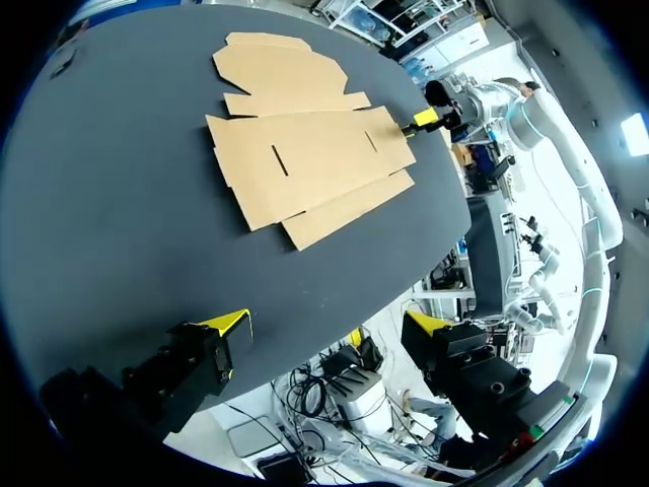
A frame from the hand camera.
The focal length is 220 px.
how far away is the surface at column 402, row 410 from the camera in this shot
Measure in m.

1.335 m.

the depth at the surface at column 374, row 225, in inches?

12.3 in.

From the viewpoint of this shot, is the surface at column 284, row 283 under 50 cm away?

Yes.

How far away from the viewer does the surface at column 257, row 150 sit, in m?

0.221 m.

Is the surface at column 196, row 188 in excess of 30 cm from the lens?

No.

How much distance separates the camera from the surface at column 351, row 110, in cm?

33.6 cm.

